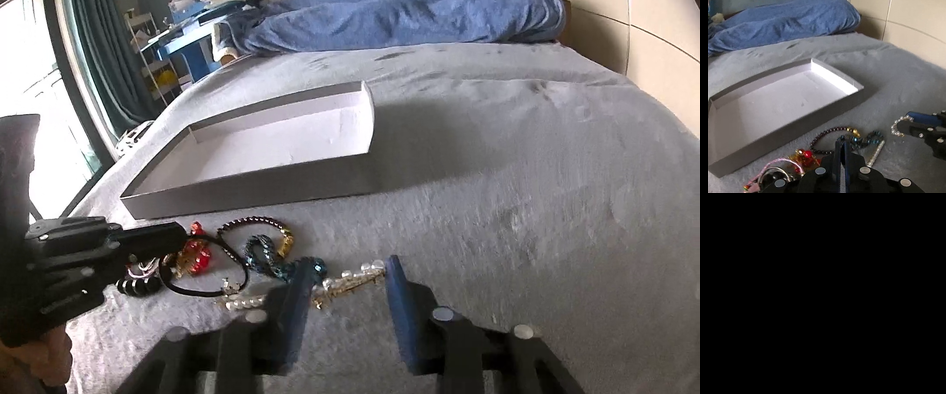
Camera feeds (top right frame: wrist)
the pearl bar clip located at (876, 153) depth from viewpoint = 16 cm
the shallow grey tray located at (788, 125) depth from viewpoint = 16 cm
the blue duvet located at (779, 26) depth from viewpoint = 79 cm
